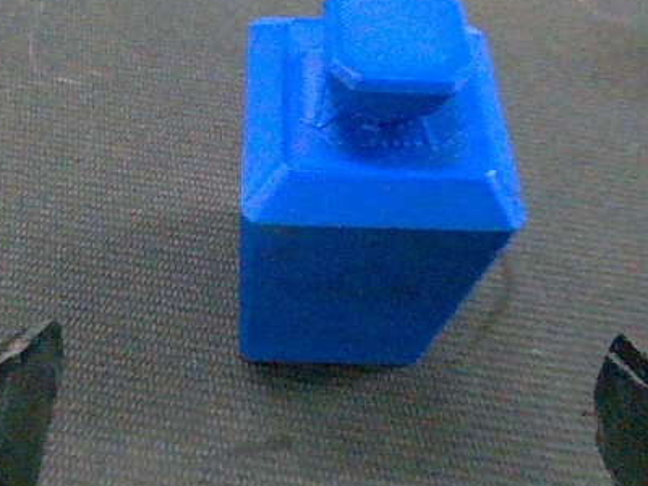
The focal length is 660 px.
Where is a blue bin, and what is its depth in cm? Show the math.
Position in the image: (381, 204)
Endpoints: (242, 171), (515, 176)
Size in pixels = √((515 - 242)² + (176 - 171)²) = 273 px
Physical size ≈ 4.5 cm
Distance = focal length · physical size / size in pixels = 660 · 4.5 / 273 = 10.9 cm
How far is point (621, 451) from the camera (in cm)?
9.5
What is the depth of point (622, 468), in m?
0.09
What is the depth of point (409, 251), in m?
0.11
